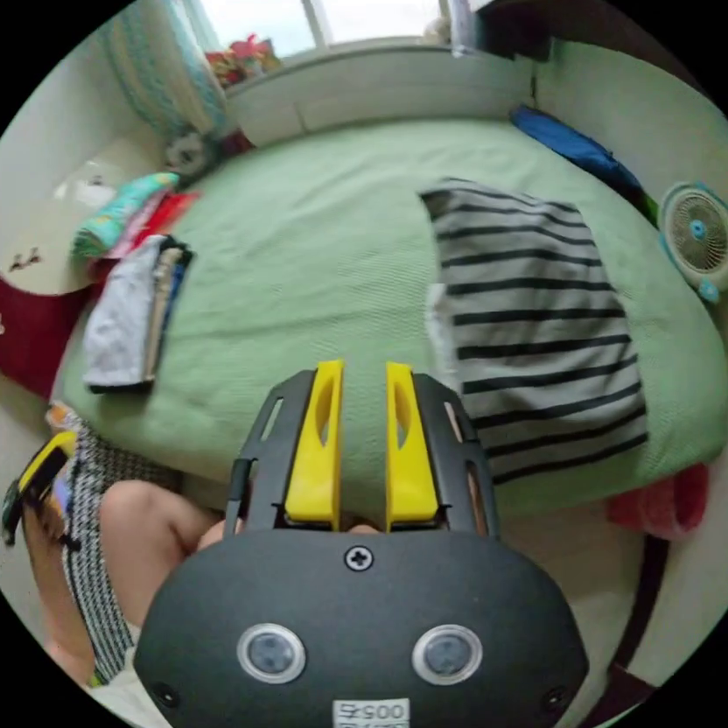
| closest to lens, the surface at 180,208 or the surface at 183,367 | the surface at 183,367 |
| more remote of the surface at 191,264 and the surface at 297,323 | the surface at 191,264 |
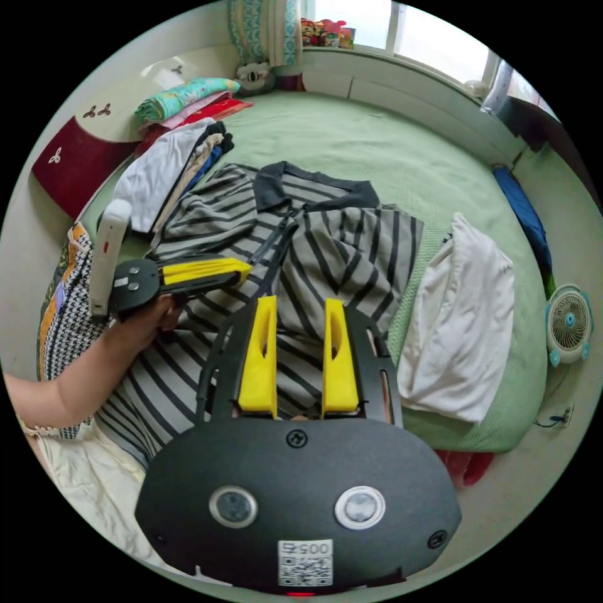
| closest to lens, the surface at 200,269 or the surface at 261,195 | the surface at 200,269 |
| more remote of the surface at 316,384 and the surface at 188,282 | the surface at 316,384 |
